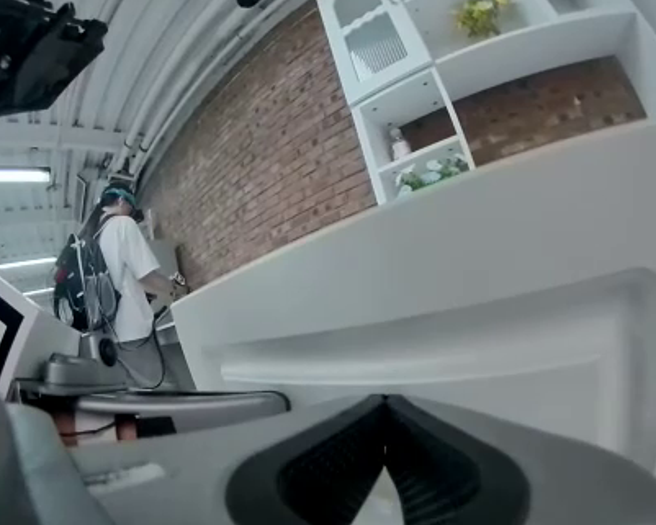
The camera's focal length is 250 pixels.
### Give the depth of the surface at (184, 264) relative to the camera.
222.9 centimetres from the camera.

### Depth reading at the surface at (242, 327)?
14.5 centimetres from the camera.

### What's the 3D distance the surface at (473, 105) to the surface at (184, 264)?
My estimate is 245.6 centimetres.

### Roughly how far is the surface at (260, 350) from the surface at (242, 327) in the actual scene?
Close to 1.7 centimetres.

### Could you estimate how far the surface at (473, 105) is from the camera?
Close to 75.4 centimetres.

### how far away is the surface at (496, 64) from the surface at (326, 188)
My estimate is 88.1 centimetres.

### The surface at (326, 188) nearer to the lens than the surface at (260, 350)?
no

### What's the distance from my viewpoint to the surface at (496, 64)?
54.4 centimetres.

